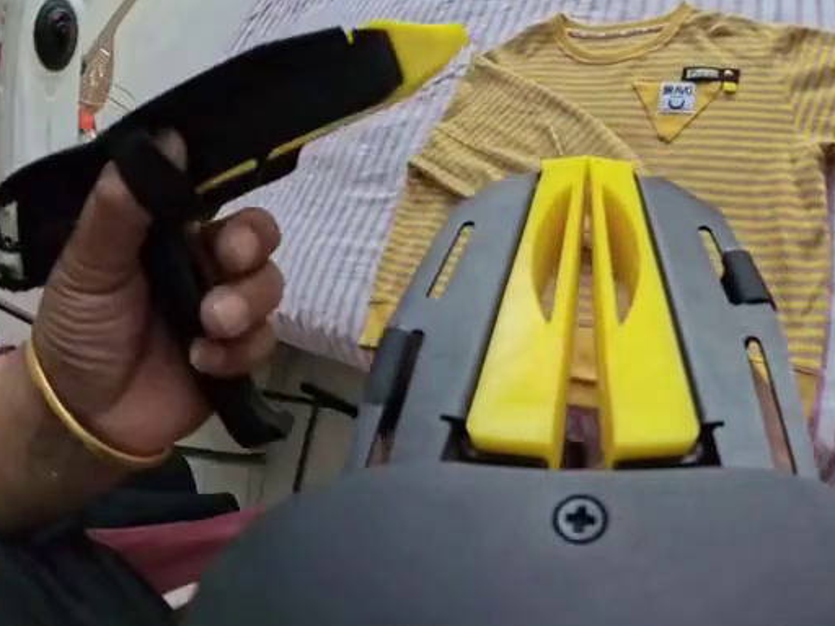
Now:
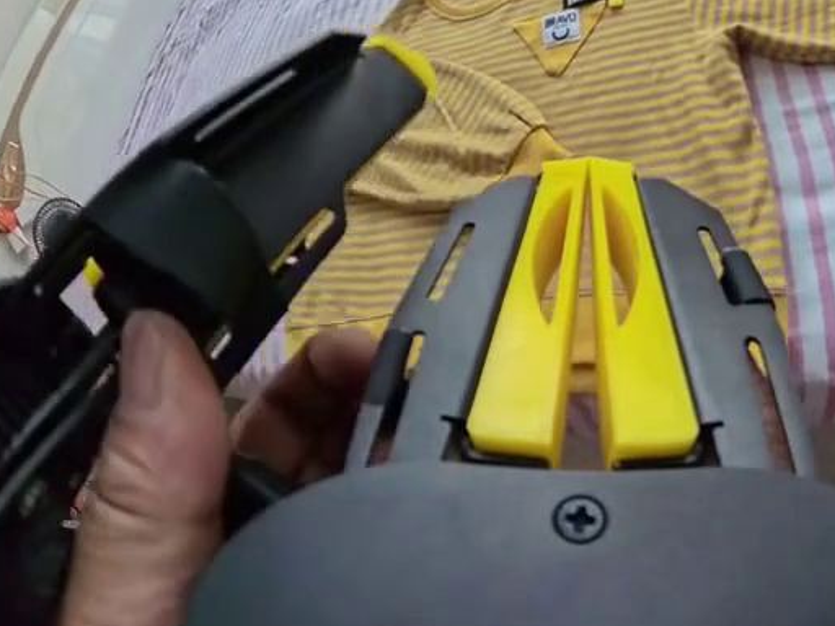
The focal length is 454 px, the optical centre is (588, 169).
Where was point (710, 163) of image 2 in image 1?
[782, 254]
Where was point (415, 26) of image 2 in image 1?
[538, 56]
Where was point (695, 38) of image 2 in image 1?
[793, 140]
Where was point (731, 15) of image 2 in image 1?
[827, 126]
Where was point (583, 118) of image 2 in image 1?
[683, 186]
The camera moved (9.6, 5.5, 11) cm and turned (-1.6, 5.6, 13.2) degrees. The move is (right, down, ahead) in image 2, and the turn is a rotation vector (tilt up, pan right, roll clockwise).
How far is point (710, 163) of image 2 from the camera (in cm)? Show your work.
Same point in image 1: (782, 254)
Lens distortion: too large to triangulate
Depth ≈ 56.3 cm
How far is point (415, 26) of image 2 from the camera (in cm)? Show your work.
Same point in image 1: (538, 56)
Lens distortion: too large to triangulate
Depth ≈ 89.9 cm
